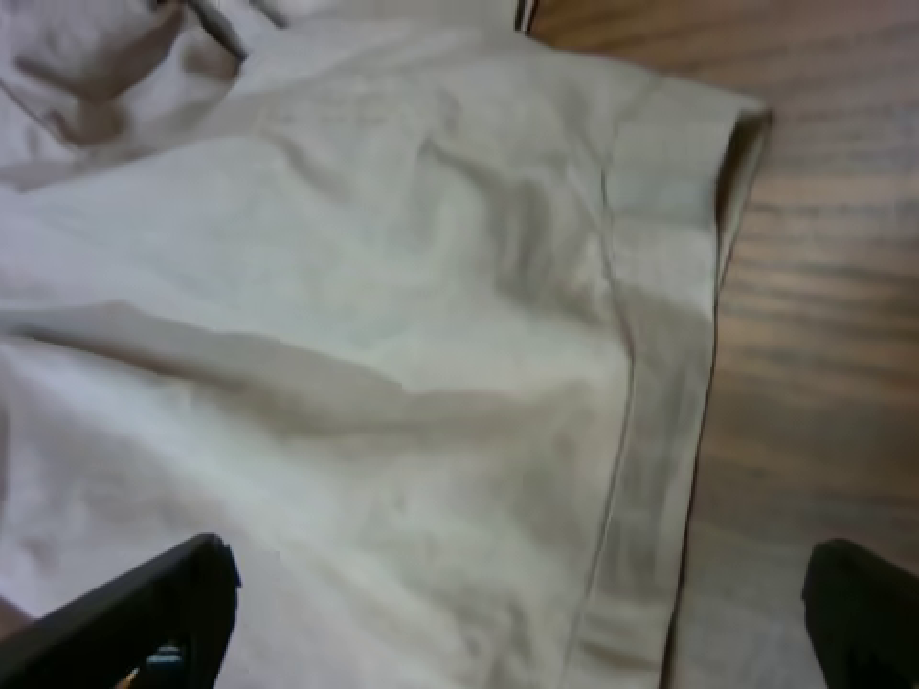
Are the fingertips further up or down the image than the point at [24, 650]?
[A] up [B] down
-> [A] up
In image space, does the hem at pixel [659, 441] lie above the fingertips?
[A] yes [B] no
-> [A] yes
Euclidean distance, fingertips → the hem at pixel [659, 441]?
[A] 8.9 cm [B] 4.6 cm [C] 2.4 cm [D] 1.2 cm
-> [A] 8.9 cm
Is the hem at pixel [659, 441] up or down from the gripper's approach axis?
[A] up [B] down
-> [B] down
